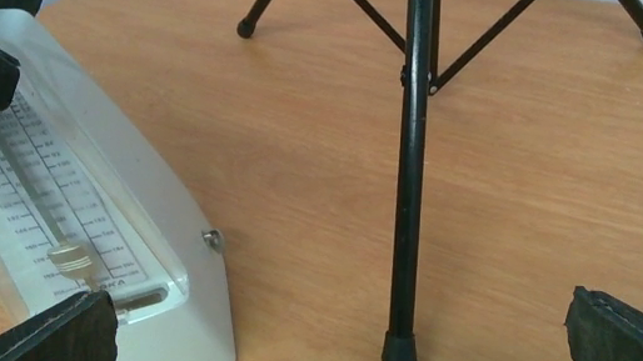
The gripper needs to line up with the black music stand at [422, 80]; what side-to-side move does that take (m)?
0.041 to the right
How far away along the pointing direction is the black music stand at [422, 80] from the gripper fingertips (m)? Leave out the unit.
0.169
